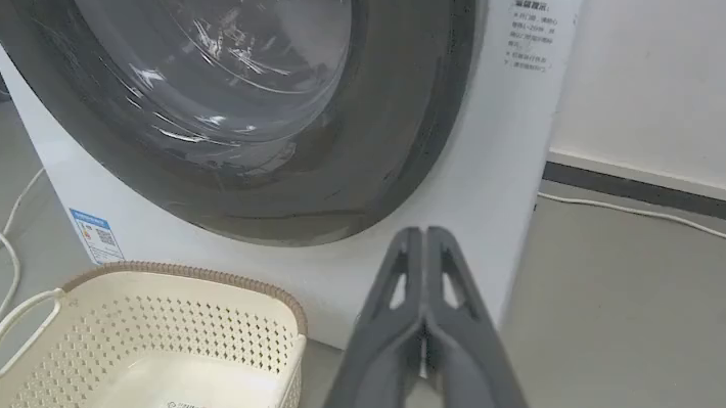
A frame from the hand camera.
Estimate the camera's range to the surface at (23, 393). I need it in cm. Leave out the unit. 54.6
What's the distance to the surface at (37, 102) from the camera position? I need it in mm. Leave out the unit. 610
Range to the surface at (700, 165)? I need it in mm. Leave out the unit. 835
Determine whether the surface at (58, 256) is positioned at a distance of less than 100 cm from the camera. Yes.
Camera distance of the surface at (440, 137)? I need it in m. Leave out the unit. 0.349
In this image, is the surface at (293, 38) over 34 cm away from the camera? Yes.
